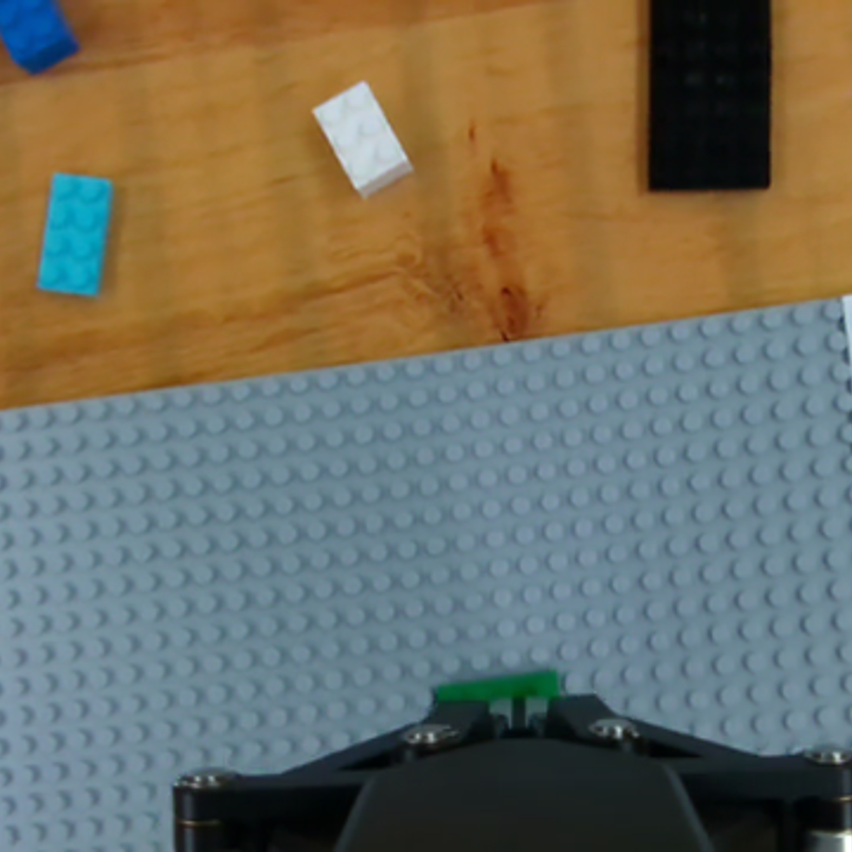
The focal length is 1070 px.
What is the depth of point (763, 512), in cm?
27.4
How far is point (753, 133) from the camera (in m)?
0.275
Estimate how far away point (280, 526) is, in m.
0.284
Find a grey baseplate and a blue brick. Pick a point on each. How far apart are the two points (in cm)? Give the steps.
Grey baseplate: at (252, 554), depth ~ 28.4 cm
Blue brick: at (79, 192), depth ~ 28.8 cm
Difference across the image ~ 10.8 cm
Depth difference = 28.8 - 28.4 = 0.4 cm
Total distance = sqrt(difference across the image**2 + depth difference**2) = sqrt(10.8**2 + 0.4**2) = 10.8 cm
